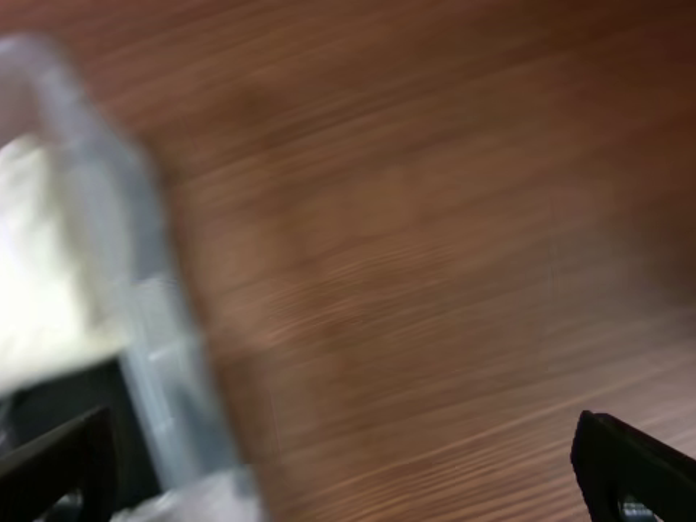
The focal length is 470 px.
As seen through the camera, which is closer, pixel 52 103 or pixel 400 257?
pixel 400 257

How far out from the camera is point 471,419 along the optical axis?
1.173 ft

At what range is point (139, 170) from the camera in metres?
0.397

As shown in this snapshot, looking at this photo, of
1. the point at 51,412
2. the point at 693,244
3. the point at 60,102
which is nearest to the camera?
the point at 51,412

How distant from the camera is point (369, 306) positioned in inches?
14.63

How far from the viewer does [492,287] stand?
0.365 metres

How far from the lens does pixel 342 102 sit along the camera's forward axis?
1.273ft

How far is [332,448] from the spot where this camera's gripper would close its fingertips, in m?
0.292

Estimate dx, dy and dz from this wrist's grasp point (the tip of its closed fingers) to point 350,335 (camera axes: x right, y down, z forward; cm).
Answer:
(0.0, 2.4, 27.6)

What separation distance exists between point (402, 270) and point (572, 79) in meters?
0.208

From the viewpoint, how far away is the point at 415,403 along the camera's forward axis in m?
0.362

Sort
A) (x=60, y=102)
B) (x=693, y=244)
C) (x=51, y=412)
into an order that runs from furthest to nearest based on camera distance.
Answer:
(x=60, y=102) > (x=693, y=244) > (x=51, y=412)

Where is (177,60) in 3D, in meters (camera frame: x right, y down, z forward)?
(-0.145, -0.172, 0.403)

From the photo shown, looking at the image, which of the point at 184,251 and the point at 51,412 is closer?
the point at 51,412

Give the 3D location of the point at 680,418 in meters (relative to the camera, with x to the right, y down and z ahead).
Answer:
(0.250, 0.118, 0.345)

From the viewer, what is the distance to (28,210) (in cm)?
31.7

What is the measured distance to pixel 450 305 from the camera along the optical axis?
0.366m

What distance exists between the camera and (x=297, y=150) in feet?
1.272

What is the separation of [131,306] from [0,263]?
0.090 metres

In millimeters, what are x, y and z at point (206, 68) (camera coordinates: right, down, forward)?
(-120, -163, 400)

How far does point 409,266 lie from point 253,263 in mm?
126

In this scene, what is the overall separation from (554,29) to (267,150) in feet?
0.840

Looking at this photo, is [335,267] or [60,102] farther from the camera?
[60,102]

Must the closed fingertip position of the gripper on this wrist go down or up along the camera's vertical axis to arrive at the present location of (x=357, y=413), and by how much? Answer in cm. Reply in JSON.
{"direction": "down", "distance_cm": 8.4}

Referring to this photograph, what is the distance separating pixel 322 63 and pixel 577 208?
0.239m

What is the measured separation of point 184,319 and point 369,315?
0.149 metres

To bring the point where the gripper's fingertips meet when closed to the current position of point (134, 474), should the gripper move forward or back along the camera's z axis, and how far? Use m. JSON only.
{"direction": "forward", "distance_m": 0.214}
